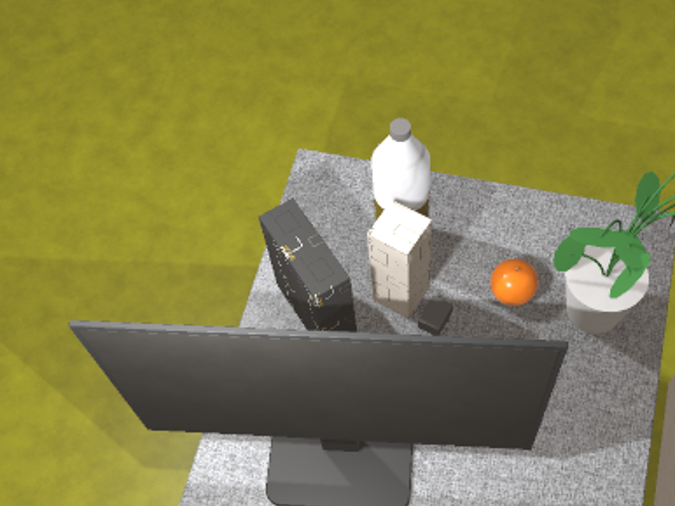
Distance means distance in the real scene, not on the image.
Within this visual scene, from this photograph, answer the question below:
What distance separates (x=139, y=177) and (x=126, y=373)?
1.480 meters

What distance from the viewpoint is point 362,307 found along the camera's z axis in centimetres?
153.3

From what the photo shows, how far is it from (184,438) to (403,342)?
128.0cm

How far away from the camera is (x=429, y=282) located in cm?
152.3

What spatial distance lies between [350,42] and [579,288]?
155.9 cm

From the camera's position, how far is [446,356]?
3.416 feet

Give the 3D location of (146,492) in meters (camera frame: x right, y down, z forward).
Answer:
(-0.447, 0.557, 2.111)

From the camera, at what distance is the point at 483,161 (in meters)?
2.518

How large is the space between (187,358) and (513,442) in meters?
0.477

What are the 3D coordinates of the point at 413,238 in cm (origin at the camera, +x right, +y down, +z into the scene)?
(11.1, -1.9, 134.9)

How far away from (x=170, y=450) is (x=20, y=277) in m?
0.655

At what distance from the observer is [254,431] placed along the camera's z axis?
1.320 metres

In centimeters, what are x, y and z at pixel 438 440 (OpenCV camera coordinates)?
(14.3, 26.6, 128.9)

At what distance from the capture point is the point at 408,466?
54.16 inches

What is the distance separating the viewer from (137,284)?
240.2 cm

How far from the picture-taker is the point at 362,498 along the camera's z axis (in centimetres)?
135.6

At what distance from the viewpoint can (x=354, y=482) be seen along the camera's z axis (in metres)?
1.369
